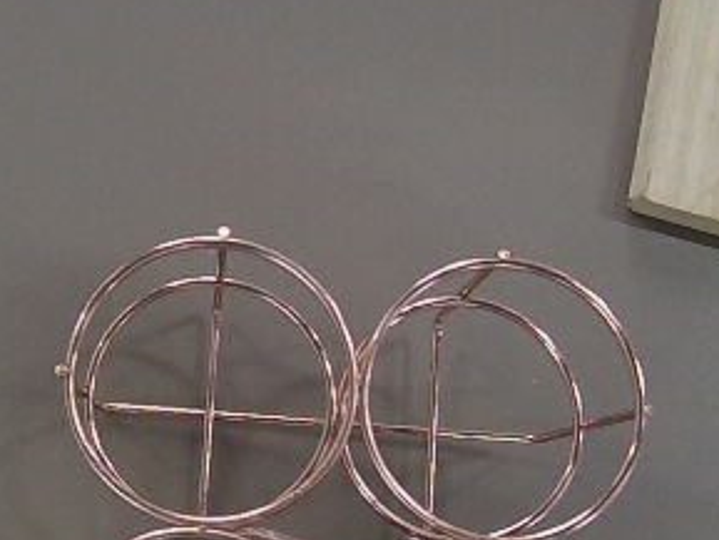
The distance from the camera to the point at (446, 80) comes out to 0.509 m.
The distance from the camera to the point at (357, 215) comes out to 0.486 m.
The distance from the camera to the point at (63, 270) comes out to 0.452 m.
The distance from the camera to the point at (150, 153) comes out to 0.471 m.
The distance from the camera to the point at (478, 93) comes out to 0.511 m.
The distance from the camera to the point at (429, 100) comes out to 0.505 m.
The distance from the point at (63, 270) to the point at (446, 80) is 0.182 m.
